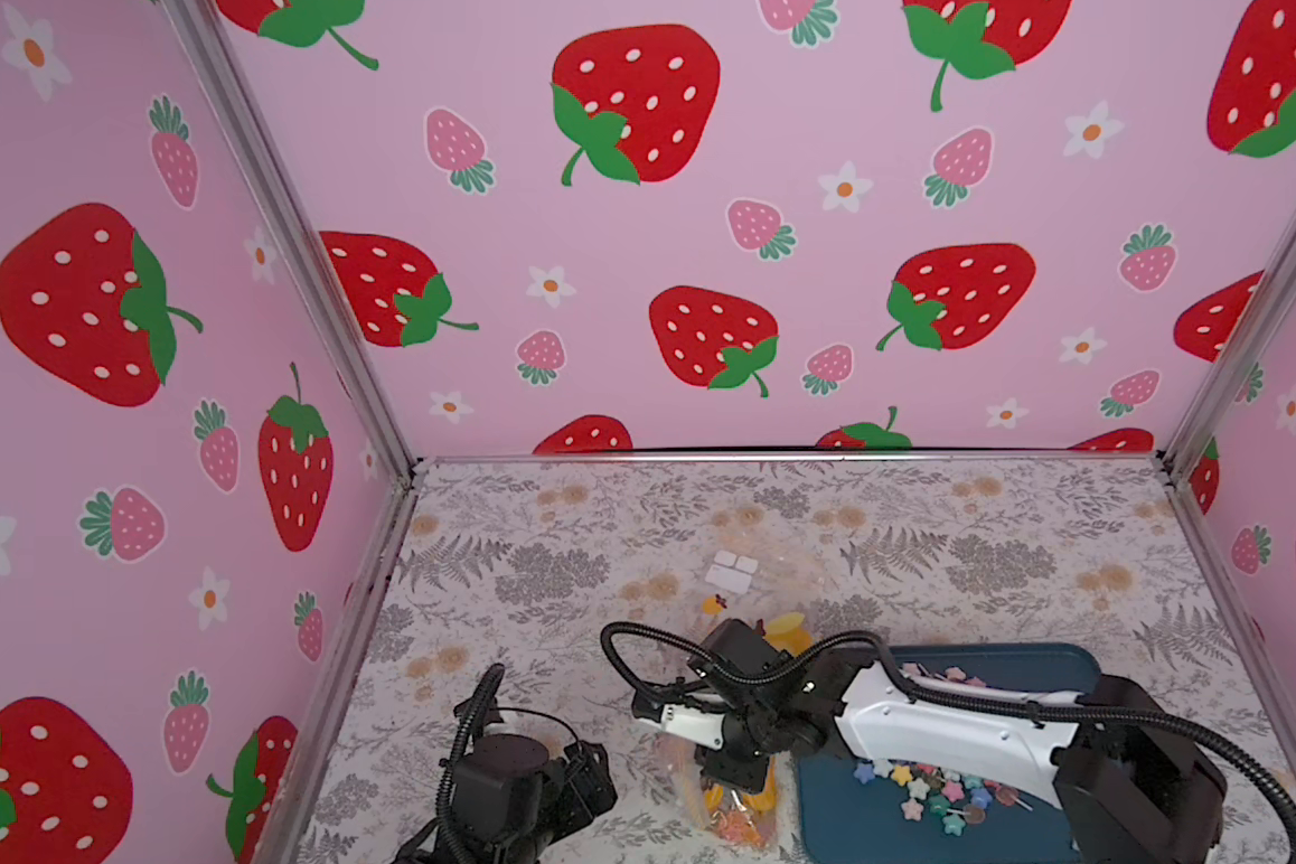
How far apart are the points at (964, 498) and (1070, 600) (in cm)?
21.5
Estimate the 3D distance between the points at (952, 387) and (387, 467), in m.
0.86
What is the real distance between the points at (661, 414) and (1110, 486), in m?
0.68
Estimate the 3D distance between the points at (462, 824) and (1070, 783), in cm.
41.9
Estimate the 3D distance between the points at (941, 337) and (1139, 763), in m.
0.73
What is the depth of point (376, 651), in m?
1.04
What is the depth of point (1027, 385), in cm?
120.3
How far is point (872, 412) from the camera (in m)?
1.25
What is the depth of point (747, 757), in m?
0.77
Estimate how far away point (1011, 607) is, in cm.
107.9
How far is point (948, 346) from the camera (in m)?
1.14
